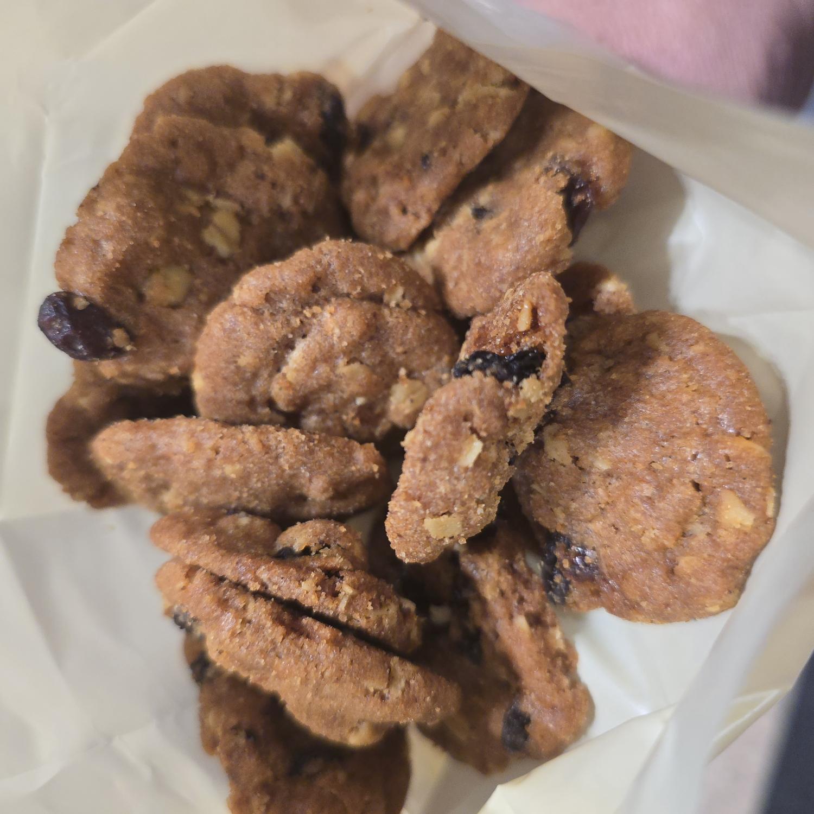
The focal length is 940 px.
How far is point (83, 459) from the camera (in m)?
0.175
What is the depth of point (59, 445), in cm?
17.3
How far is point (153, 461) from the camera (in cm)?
15.4
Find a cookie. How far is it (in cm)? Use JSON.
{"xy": [651, 472], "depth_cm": 14.8}
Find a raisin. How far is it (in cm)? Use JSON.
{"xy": [501, 364], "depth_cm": 12.6}
